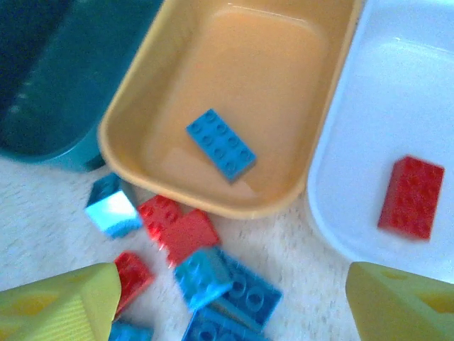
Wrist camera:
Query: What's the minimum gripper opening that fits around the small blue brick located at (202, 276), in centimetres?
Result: 3.5
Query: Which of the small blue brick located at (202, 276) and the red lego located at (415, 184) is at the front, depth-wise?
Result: small blue brick
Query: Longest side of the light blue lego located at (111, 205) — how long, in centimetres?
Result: 5.8
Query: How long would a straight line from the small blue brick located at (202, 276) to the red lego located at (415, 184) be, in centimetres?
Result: 18.2
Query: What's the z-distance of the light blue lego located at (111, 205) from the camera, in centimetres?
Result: 22.5
